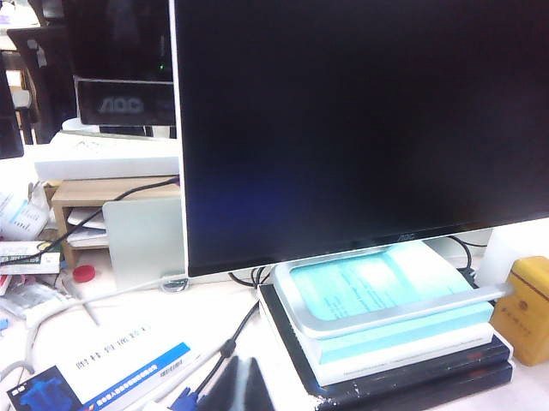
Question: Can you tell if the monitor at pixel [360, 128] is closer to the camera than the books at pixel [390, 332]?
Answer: Yes

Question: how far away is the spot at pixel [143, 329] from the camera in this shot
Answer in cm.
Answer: 53.5 centimeters

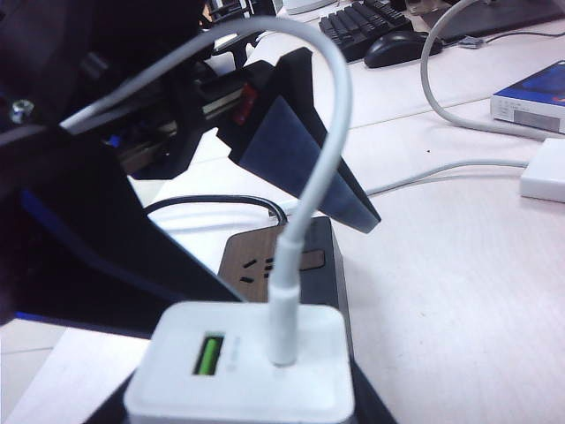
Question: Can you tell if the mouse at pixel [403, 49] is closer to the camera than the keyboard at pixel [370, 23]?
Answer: Yes

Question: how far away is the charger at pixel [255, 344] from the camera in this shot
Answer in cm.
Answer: 8.8 centimeters

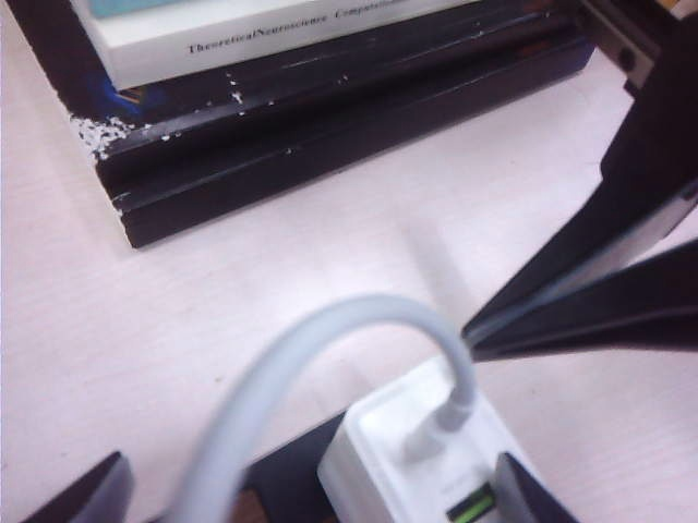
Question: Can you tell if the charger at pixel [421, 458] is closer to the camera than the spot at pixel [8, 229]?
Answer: Yes

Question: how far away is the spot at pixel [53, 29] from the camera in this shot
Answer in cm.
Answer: 18.4 centimeters

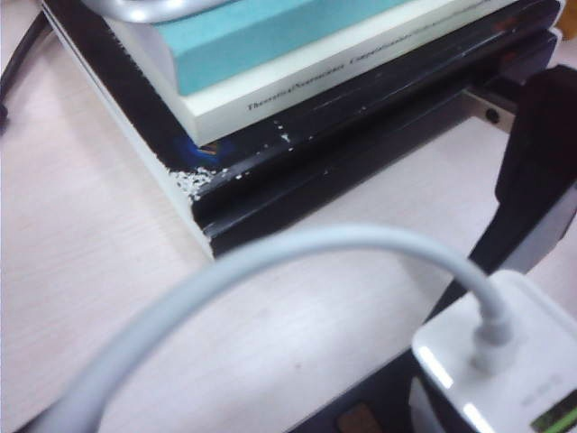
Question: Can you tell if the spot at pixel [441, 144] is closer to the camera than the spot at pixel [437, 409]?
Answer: No

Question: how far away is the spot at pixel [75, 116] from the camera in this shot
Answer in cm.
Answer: 26.1 centimeters

